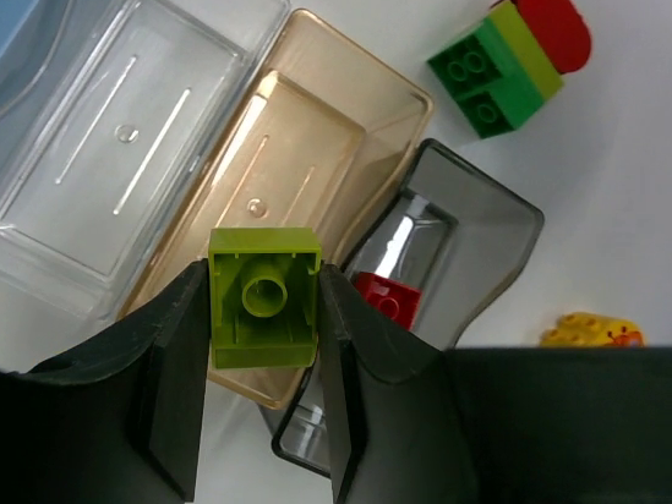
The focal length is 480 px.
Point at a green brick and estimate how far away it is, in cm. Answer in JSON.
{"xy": [262, 268], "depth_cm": 14.2}
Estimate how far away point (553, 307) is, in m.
0.322
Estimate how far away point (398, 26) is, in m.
0.297
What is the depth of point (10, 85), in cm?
19.0
